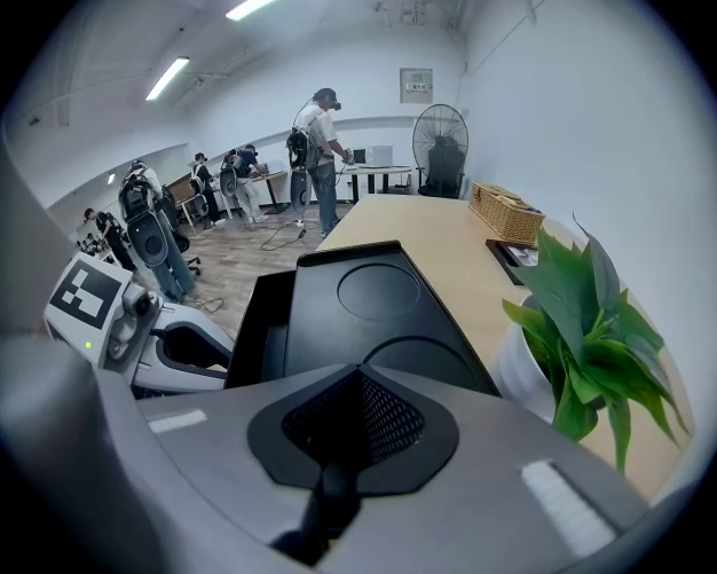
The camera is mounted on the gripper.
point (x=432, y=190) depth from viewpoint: 1.922 m
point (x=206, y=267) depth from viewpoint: 1.795 m
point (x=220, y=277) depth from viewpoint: 1.604 m
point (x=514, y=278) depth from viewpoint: 0.251 m
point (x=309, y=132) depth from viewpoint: 1.283 m
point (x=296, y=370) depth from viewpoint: 0.115 m
